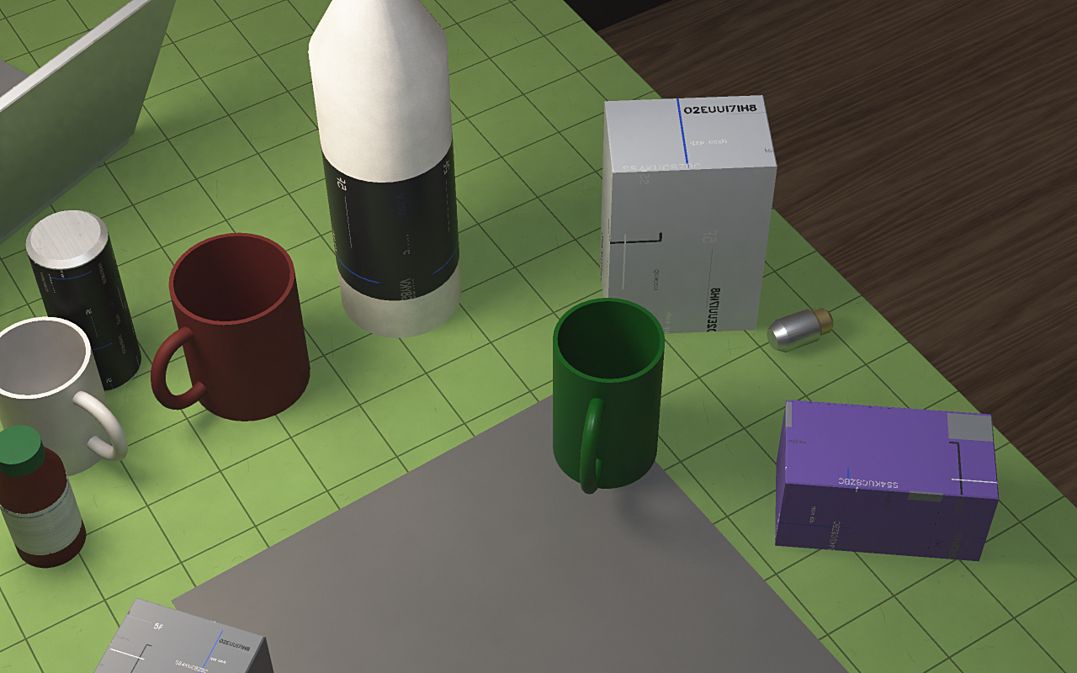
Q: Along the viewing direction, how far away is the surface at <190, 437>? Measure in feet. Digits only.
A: 4.0
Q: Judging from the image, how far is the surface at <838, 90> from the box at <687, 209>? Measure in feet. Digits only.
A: 5.0
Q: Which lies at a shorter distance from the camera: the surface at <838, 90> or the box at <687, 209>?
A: box at <687, 209>
